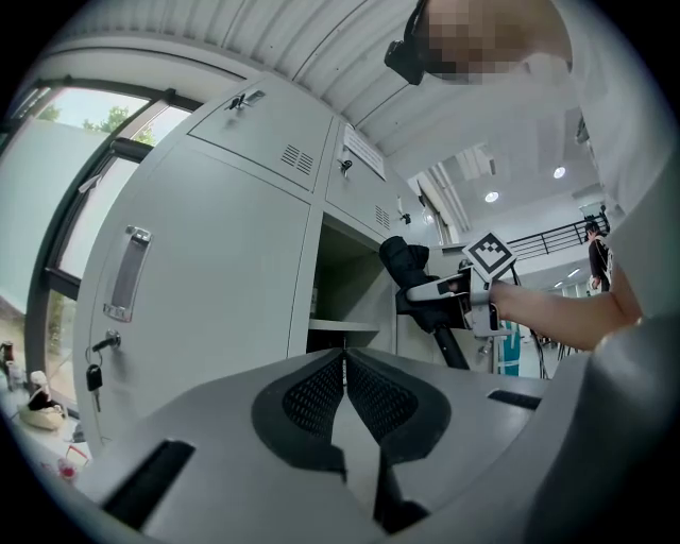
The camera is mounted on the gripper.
<question>Does the spot at pixel (337,159) sit beyond the 20 centimeters mark from the camera?
Options: Yes | No</question>
<answer>Yes</answer>
<question>How far off is the spot at pixel (420,343) from whoever took this picture?
Options: 34.9 centimeters | 63.9 centimeters</question>
<answer>34.9 centimeters</answer>
<question>How distant is the spot at pixel (468,192) from the spot at pixel (466,204)?
Options: 56.0 centimeters | 15.0 centimeters | 29.0 centimeters</question>
<answer>56.0 centimeters</answer>
<question>camera to the spot at pixel (468,192) distance pls
Options: 422.5 centimeters | 668.6 centimeters</question>
<answer>422.5 centimeters</answer>
<question>Estimate the camera's range to the spot at pixel (317,208).
Options: 30.0 centimeters | 15.3 centimeters</question>
<answer>30.0 centimeters</answer>
<question>whats closer to the camera the spot at pixel (466,204) or the spot at pixel (356,299)
Options: the spot at pixel (466,204) | the spot at pixel (356,299)</question>
<answer>the spot at pixel (356,299)</answer>
<question>How far into the scene is the spot at pixel (465,299), counting from the camera?
Options: 21.8 centimeters | 36.9 centimeters</question>
<answer>21.8 centimeters</answer>
